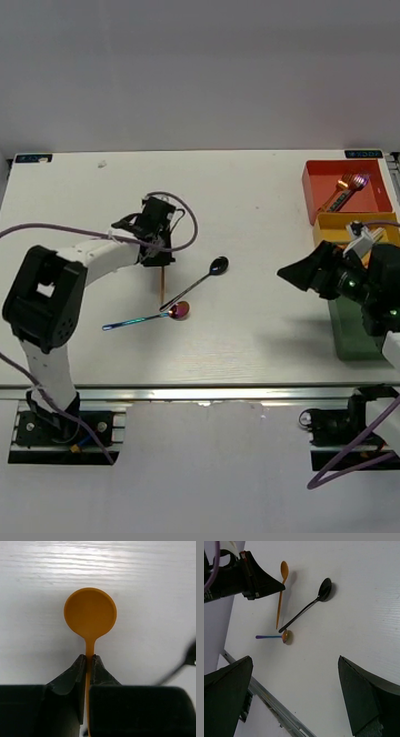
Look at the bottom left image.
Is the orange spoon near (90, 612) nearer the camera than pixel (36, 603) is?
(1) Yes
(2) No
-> 1
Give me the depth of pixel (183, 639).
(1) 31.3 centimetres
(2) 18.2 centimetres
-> 2
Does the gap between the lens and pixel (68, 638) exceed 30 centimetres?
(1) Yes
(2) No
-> 2
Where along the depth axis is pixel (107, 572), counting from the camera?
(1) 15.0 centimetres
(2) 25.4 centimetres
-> 1
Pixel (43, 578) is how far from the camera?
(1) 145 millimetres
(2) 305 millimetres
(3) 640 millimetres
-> 1
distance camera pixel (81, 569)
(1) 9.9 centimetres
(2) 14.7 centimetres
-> 2
